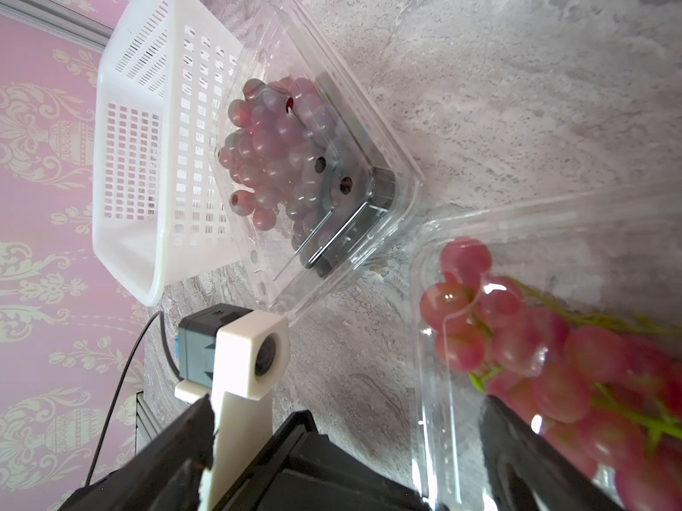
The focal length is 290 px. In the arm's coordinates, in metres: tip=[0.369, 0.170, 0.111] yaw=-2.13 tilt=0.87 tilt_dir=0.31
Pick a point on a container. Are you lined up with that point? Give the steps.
Container: pixel (585, 316)
Spot straight below the gripper: (459, 351)
Error right in the image: about 0.058 m
Error up in the image: about 0.026 m
Image right, in the arm's axes = (cos(yaw), sin(yaw)) = (cos(-2.13), sin(-2.13)) = (-0.531, -0.848)
Image up, in the arm's axes = (-sin(yaw), cos(yaw)) = (0.848, -0.531)
Move = error right * image right + error up * image up = 0.058 * (-0.531, -0.848) + 0.026 * (0.848, -0.531) = (-0.009, -0.063) m
Target = tip + move = (0.369, 0.170) + (-0.009, -0.063) = (0.360, 0.107) m
Length of the move = sqrt((-0.009)^2 + (-0.063)^2) = 0.064 m
Lined up (within 0.02 m)? 0.064 >= 0.02, so no
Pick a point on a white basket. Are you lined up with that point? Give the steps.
White basket: pixel (161, 236)
Spot straight below the gripper: (459, 351)
Error right in the image: about -0.183 m
Error up in the image: about 0.066 m
Image right, in the arm's axes = (cos(yaw), sin(yaw)) = (cos(-2.13), sin(-2.13)) = (-0.531, -0.848)
Image up, in the arm's axes = (-sin(yaw), cos(yaw)) = (0.848, -0.531)
Move = error right * image right + error up * image up = -0.183 * (-0.531, -0.848) + 0.066 * (0.848, -0.531) = (0.153, 0.120) m
Target = tip + move = (0.369, 0.170) + (0.153, 0.120) = (0.522, 0.290) m
Length of the move = sqrt(0.153^2 + 0.120^2) = 0.194 m
Lined up (within 0.02 m)? 0.194 >= 0.02, so no
